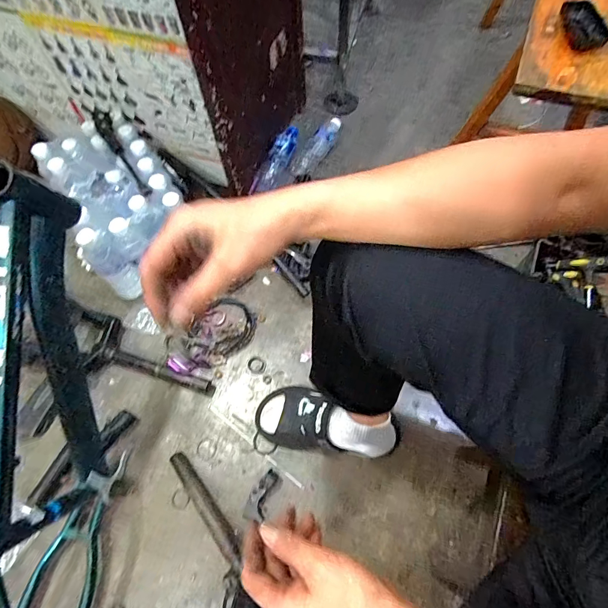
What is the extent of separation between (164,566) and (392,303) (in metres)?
0.66

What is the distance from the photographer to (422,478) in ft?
2.40

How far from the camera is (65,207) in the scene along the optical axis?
55.2 cm

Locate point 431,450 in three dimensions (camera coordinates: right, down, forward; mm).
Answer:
(249, 286, 753)

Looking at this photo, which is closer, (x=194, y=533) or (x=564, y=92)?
(x=564, y=92)

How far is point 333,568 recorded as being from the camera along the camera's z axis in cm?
32.0

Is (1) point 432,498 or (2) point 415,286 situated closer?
(2) point 415,286

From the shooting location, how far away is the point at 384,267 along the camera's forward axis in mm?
355

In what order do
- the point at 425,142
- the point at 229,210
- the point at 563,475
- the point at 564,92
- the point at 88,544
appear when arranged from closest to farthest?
the point at 229,210 < the point at 563,475 < the point at 564,92 < the point at 88,544 < the point at 425,142

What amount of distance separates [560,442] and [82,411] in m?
0.67

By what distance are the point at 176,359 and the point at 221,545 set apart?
49.3 centimetres

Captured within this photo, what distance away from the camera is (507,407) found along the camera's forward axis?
14.19 inches

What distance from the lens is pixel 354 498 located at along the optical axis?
0.71 m

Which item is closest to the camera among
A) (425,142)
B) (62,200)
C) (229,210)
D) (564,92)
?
(229,210)

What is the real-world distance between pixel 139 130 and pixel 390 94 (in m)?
0.79

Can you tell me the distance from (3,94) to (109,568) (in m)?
1.16

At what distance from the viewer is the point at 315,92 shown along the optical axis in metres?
1.18

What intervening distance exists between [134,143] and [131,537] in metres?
0.81

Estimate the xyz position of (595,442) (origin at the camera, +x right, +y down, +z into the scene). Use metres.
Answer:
(0.258, 0.122, 0.341)

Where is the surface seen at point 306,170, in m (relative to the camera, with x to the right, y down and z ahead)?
(0.007, -0.368, 1.066)

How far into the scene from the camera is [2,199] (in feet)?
1.54

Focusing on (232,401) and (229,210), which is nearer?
(229,210)

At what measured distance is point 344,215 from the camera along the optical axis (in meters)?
0.32
